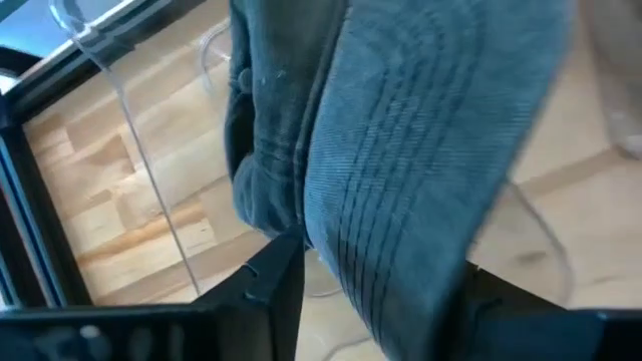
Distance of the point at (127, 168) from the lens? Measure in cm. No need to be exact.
About 29 cm
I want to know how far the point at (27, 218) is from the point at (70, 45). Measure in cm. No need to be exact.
About 16 cm
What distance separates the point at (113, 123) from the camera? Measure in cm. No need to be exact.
About 29 cm
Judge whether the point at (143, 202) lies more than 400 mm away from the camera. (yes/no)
No
